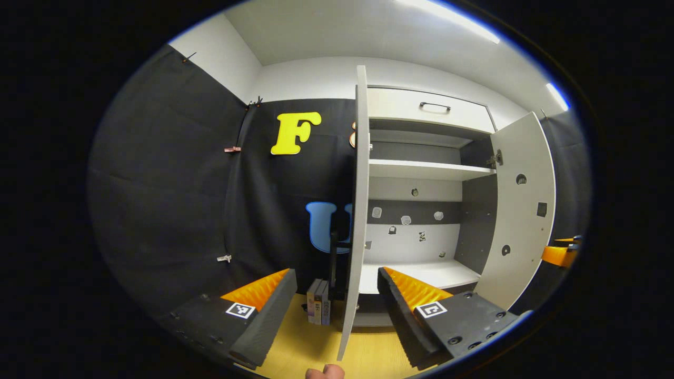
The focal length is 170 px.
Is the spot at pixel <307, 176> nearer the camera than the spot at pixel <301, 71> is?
Yes
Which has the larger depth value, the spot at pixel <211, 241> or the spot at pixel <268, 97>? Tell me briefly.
The spot at pixel <268, 97>, I'd say.
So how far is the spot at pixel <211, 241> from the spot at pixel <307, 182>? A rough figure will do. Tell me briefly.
Estimated: 65 centimeters.
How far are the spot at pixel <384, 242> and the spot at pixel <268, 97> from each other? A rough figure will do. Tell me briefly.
Close to 106 centimeters.
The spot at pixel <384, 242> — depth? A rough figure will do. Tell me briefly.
About 52 centimeters from the camera.
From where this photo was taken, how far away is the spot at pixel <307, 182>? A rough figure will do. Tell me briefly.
Somewhere near 69 centimeters.
